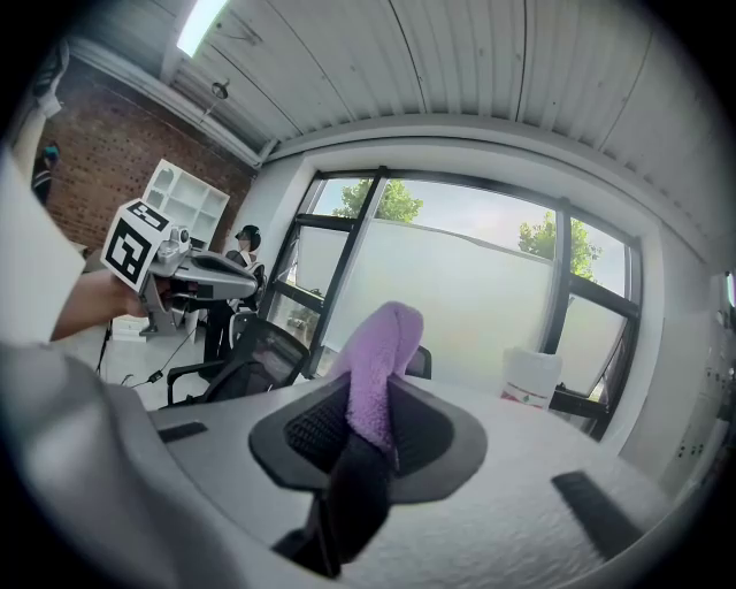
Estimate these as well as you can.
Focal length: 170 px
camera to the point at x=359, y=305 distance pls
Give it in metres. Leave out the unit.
1.5

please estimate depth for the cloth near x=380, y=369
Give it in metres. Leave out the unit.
0.1

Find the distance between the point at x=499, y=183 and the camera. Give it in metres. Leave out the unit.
1.2

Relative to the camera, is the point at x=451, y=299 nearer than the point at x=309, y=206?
Yes.

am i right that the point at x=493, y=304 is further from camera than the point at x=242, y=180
No.

